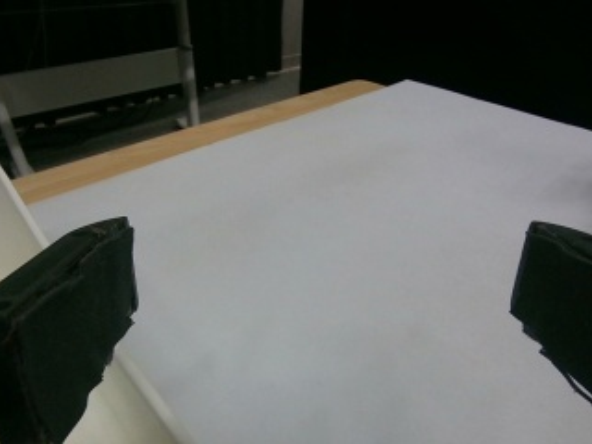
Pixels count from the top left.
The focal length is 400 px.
The spot at pixel (533, 396) — depth, in centimetres? Format: JSON
=> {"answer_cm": 21.9}
How far away does the spot at pixel (476, 400) sit from the point where this was shot, in centimetres? Format: JSON
=> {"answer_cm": 21.6}
How far apart are the spot at pixel (402, 178) and the spot at pixel (332, 165) in real space, point to point, in centimetres? Format: JSON
=> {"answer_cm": 7.3}
How far from the camera would you say the spot at pixel (402, 178) is, in centimetres? Format: JSON
=> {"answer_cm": 41.0}
Check if the spot at pixel (446, 396) is closer to camera than the spot at pixel (332, 165). Format: JSON
=> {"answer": true}
Which lies at the greater depth: the spot at pixel (502, 295) or the spot at pixel (326, 213)? Format: JSON
=> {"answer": "spot at pixel (326, 213)"}
